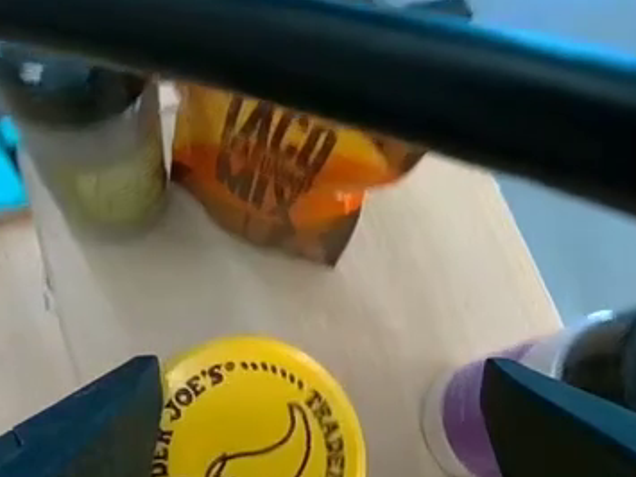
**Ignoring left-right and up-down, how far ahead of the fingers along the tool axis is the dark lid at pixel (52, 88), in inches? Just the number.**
1.7

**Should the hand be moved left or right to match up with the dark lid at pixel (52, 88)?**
left

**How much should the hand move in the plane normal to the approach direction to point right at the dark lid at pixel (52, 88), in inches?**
2.4 left and 2.0 up

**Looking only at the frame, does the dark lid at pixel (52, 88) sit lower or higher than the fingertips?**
higher

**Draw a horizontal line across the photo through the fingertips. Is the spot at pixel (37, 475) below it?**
yes

